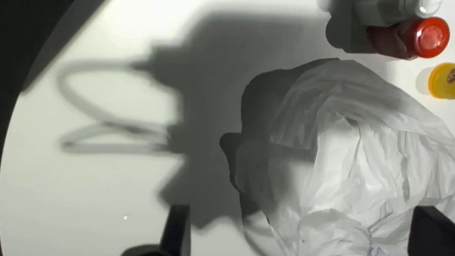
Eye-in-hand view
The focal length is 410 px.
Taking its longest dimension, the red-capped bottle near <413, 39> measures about 10 centimeters.
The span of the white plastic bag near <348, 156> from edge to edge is 26 centimeters.
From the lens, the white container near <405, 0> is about 45 centimeters away.
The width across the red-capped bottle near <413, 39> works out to 4 centimeters.
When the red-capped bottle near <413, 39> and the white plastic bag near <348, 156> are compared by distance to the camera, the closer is the red-capped bottle.
